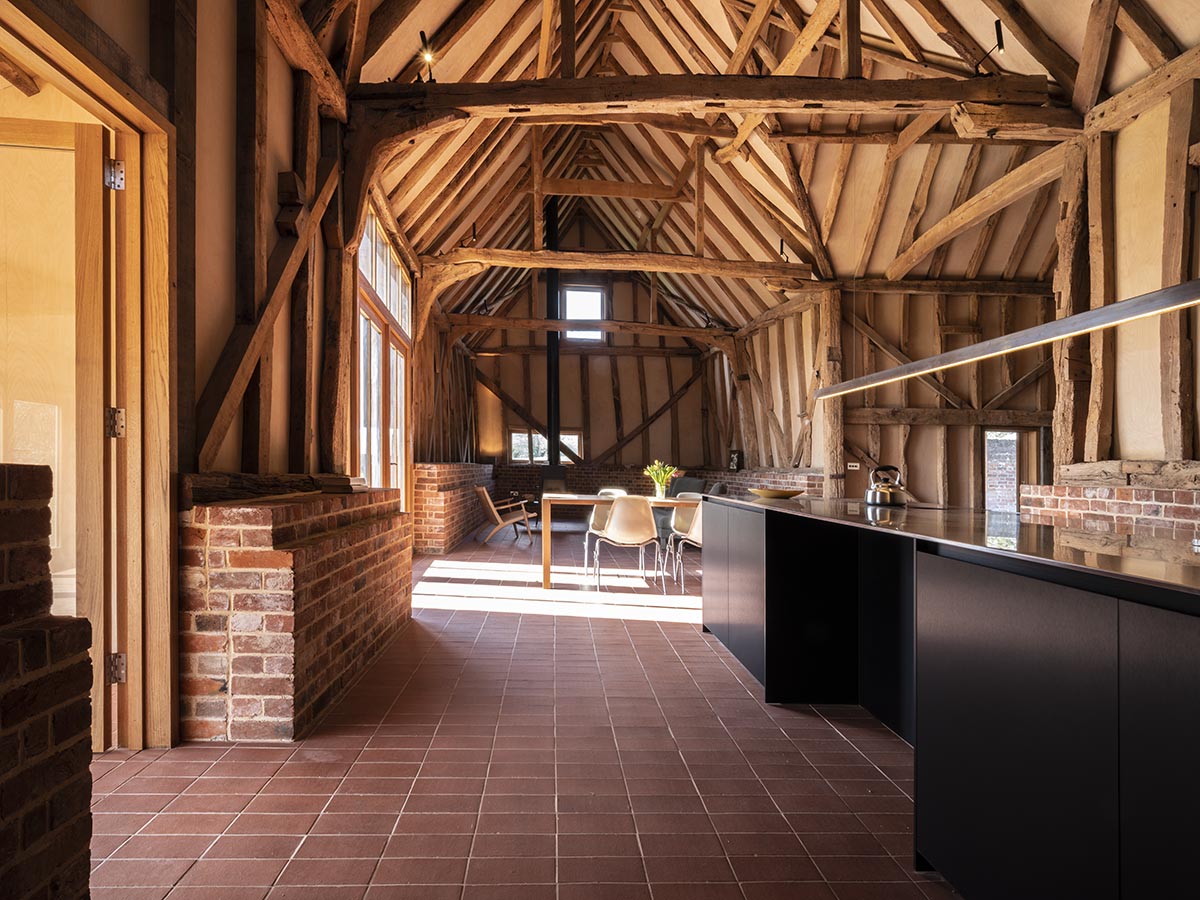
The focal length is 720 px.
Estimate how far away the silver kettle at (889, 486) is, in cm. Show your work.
Edge pixels: (864, 497), (908, 497)
True span ≈ 21.1 cm
Span in pixels = 908 - 864 = 44 px
Depth = focal length · true span / span in pixels = 720 · 21.1 / 44 = 345.3 cm
